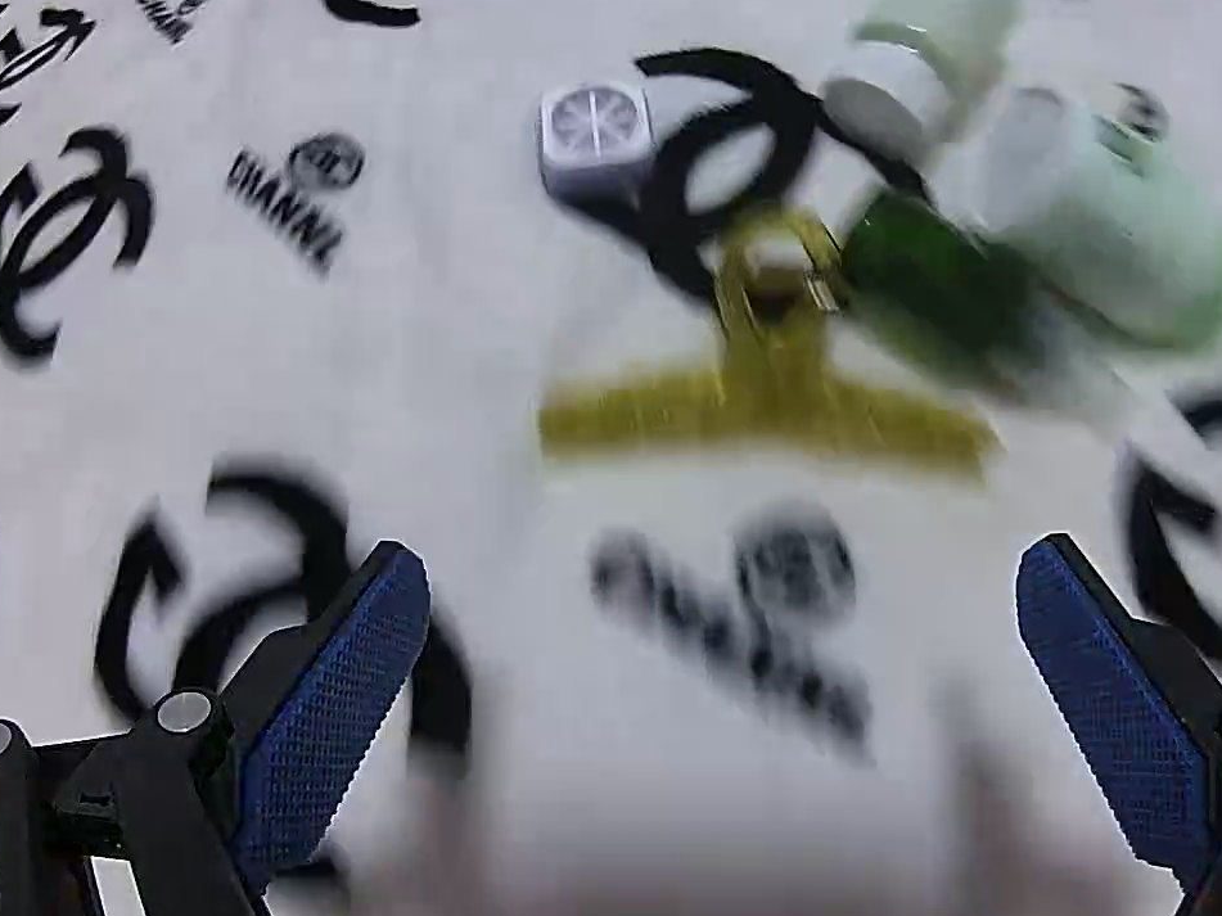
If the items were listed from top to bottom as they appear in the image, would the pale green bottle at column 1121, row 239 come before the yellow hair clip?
yes
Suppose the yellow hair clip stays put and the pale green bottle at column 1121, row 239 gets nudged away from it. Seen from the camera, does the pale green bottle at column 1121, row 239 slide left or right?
right
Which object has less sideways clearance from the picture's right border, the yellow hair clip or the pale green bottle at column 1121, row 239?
the pale green bottle
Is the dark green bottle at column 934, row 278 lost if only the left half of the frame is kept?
yes
